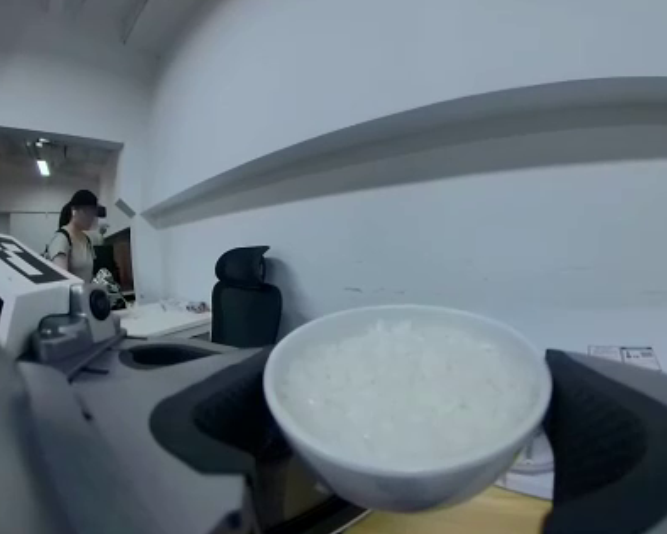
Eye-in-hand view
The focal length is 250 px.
> the depth at the spot at 429,300 (cm)? Just the number.
75.5
> Which one is closer to the lens, the spot at 564,80 or the spot at 486,189, in this image?
spot at 564,80
> The spot at 549,141 is how far from the camera (cm)? Just the number.
47.0
> Check whether the distance from the camera to the spot at 193,177 exceeds 80 cm. Return a boolean.
true
> Straight-line distance, the spot at 486,189 to the spot at 193,177 (cm)? Just the number.
147.4
> Which object, the spot at 503,211 or the spot at 222,77, has more distance to the camera?
spot at 222,77
